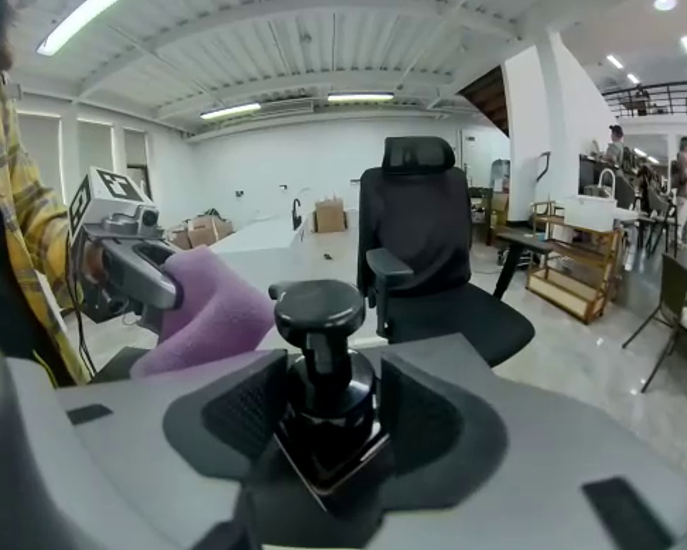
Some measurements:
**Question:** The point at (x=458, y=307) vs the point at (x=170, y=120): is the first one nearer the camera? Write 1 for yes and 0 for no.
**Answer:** 1

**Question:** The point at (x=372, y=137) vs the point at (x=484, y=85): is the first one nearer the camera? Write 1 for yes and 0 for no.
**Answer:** 0

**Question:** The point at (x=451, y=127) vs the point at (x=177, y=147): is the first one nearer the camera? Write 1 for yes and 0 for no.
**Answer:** 0

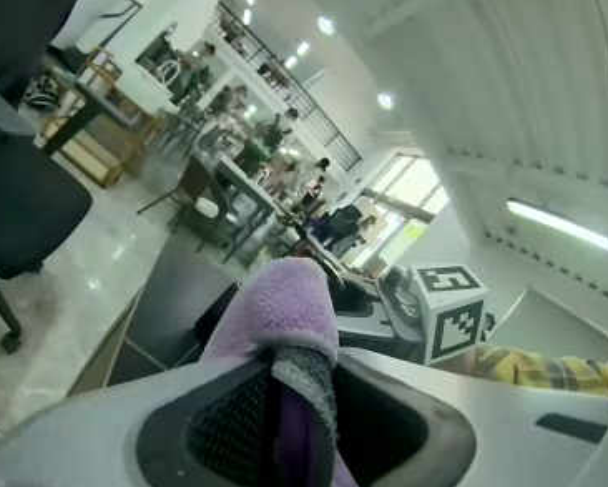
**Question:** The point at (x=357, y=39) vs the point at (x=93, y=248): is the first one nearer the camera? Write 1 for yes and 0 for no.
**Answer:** 0

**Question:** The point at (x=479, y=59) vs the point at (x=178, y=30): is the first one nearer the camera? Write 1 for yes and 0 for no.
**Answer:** 1

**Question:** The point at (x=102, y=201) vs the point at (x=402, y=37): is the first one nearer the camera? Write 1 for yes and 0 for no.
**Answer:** 1

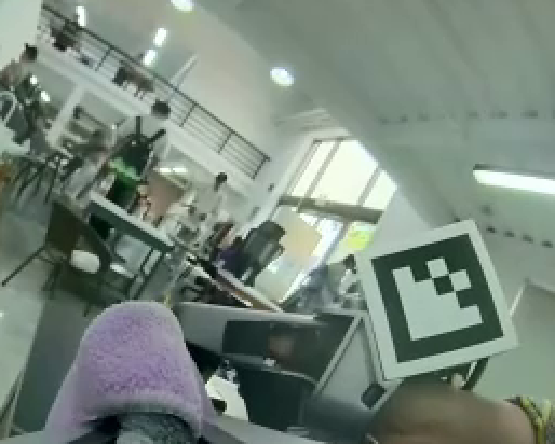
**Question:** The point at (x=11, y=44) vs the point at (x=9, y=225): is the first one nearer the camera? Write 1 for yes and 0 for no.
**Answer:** 0

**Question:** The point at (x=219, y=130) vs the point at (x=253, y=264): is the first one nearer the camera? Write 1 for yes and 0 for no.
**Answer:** 0

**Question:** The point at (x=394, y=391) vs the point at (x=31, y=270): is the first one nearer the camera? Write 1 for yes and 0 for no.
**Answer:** 1

